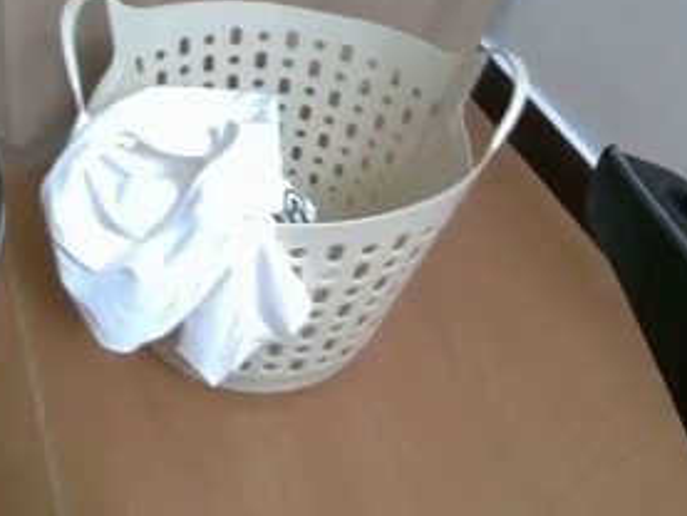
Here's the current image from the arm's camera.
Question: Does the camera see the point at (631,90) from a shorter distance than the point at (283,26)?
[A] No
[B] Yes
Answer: A

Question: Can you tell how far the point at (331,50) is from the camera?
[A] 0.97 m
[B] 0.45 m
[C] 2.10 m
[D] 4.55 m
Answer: A

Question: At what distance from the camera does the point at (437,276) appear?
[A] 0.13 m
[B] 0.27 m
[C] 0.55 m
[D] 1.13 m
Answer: D

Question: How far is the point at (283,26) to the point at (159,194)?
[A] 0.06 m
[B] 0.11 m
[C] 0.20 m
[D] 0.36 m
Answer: D

